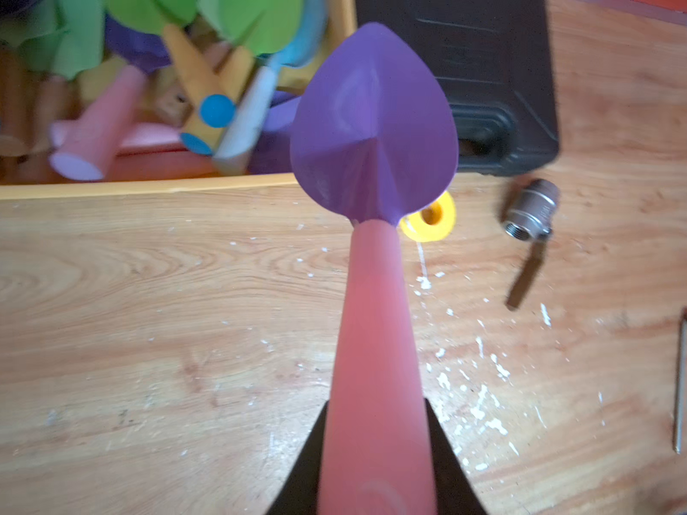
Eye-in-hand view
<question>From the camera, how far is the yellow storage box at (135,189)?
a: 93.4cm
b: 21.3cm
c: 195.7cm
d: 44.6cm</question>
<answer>b</answer>
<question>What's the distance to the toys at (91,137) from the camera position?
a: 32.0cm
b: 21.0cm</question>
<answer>b</answer>
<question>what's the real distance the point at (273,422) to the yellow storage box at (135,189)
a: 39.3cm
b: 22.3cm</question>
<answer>b</answer>
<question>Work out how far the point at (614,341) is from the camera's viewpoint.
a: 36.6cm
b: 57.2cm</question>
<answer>a</answer>
